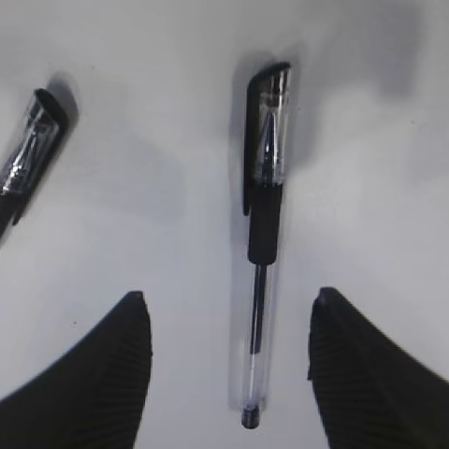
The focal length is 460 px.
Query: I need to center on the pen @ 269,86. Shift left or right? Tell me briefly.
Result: Going by the photo, right.
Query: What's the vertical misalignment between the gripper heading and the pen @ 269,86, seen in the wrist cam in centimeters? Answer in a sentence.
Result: Shift 4.9 cm up to line up.
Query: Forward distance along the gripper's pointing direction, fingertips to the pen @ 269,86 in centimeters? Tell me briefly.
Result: 4.0 cm more.
